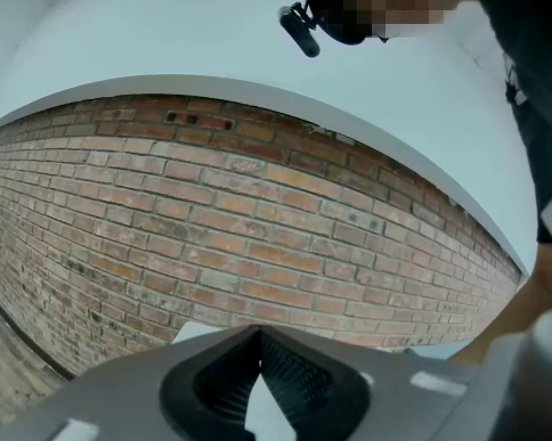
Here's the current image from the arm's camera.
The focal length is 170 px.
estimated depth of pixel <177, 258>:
0.439 m
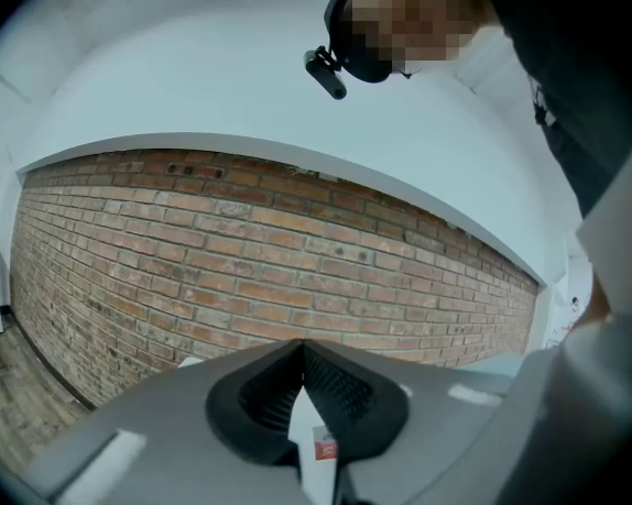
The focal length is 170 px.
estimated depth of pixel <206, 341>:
0.414 m
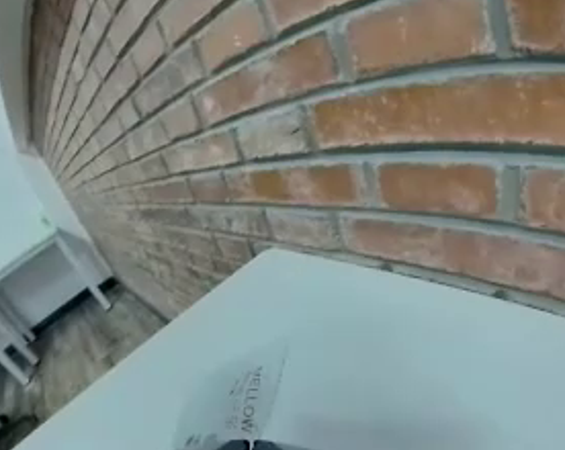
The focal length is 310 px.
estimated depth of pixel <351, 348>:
0.234 m
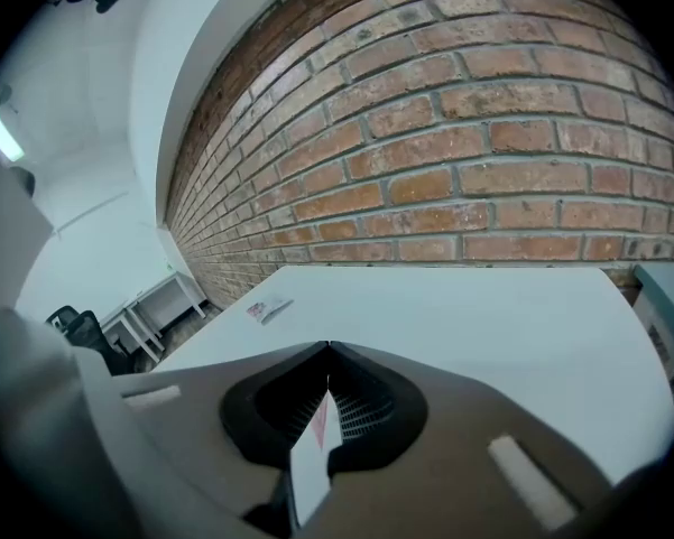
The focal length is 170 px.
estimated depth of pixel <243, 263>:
0.730 m
